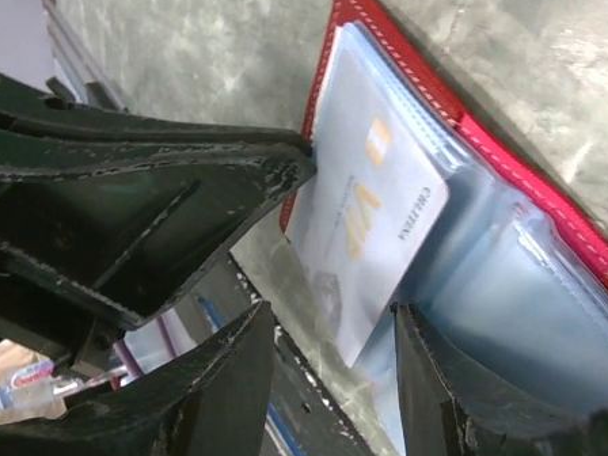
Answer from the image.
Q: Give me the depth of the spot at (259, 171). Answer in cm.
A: 17
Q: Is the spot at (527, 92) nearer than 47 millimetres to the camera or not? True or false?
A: false
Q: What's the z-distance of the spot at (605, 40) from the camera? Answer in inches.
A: 3
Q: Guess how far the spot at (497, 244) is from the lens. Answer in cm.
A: 11
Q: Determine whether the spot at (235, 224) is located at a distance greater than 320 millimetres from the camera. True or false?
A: false
